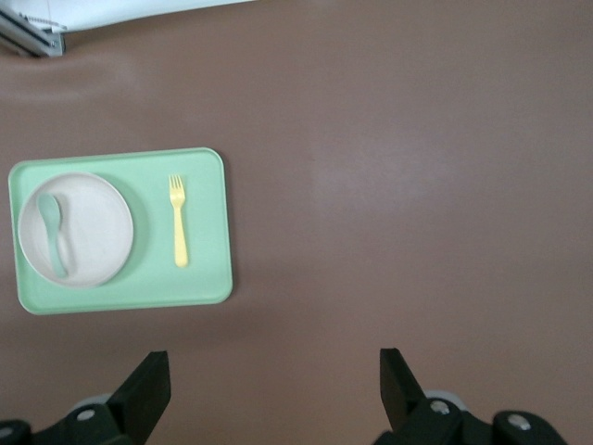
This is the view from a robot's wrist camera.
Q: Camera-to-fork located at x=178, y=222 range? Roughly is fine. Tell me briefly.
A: Around 62 cm.
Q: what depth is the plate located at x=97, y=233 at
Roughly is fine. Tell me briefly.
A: About 62 cm.
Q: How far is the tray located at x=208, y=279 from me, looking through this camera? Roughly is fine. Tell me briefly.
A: Looks like 62 cm.
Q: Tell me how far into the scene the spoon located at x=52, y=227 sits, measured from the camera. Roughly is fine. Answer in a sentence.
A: I'd estimate 61 cm.
